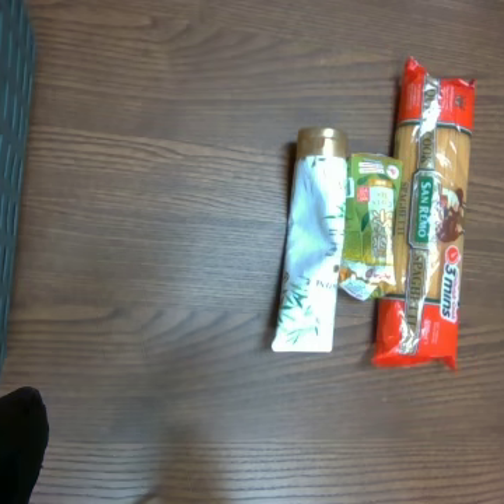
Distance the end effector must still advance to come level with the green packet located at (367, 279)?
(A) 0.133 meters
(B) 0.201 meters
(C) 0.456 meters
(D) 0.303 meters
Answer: D
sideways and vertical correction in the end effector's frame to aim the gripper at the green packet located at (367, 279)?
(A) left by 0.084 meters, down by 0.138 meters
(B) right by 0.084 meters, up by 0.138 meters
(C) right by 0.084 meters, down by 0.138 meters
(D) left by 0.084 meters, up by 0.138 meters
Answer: C
